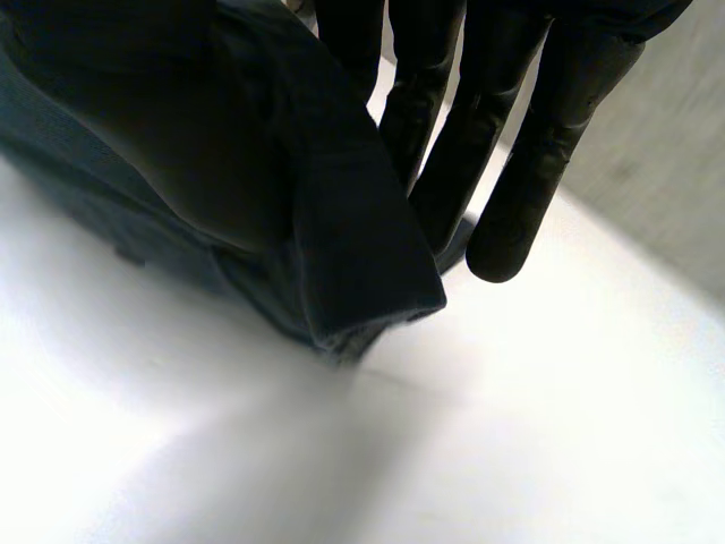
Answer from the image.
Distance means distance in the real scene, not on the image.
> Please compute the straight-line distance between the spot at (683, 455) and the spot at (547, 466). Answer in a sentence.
That's roughly 11.9 centimeters.
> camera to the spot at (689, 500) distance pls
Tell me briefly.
Somewhere near 27.1 centimeters.
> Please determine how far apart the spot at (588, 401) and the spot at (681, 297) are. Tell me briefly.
approx 24.0 centimeters
